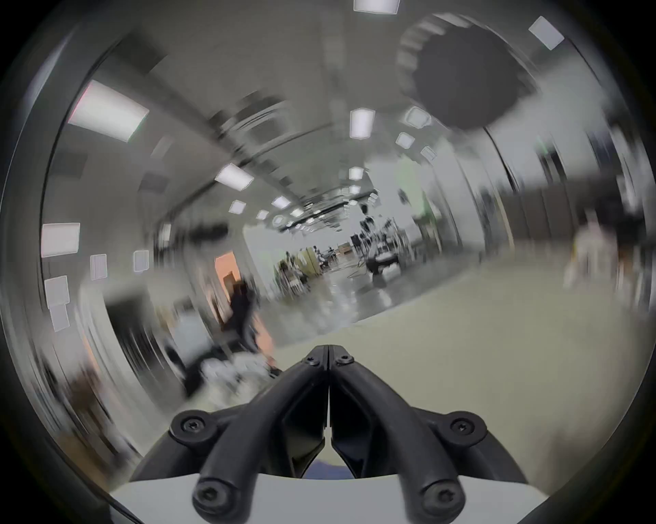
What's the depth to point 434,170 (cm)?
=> Looks like 284.3 cm.
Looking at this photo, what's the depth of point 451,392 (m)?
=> Looks like 0.308 m.
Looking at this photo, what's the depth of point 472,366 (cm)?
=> Depth: 33.3 cm.
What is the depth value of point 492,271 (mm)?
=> Somewhere near 641 mm.
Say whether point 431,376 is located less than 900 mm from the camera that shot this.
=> Yes
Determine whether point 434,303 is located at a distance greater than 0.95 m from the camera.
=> No
